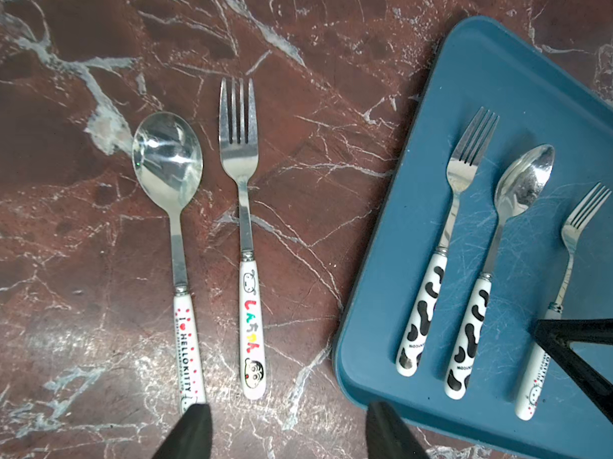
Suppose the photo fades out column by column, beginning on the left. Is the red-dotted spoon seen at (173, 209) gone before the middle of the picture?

yes

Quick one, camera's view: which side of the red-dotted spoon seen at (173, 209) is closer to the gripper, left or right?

right

